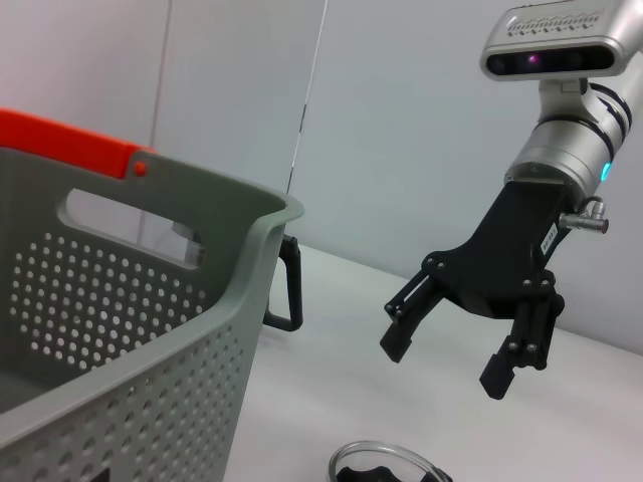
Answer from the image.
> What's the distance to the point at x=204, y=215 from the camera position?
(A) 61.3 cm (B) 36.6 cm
(B)
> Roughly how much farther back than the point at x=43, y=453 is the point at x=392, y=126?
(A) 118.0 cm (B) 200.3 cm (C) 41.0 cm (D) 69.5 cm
(D)
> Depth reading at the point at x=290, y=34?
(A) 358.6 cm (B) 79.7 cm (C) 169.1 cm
(B)
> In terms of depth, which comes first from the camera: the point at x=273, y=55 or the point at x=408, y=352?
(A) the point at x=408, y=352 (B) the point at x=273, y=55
(A)
